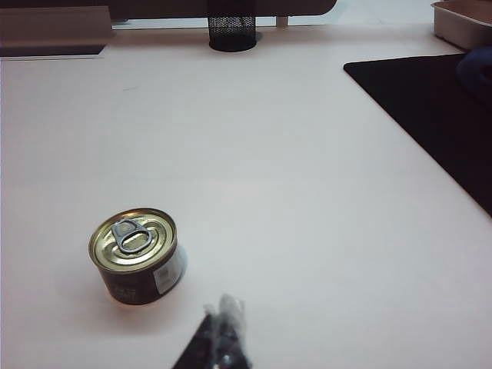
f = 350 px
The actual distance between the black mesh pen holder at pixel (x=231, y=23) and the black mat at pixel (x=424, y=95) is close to 0.32 m.
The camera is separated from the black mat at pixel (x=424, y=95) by 0.45 m.
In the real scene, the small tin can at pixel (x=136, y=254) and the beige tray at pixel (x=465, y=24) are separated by 0.61 m, point to point.
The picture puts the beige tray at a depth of 0.55 m.
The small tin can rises 0.04 m from the table.
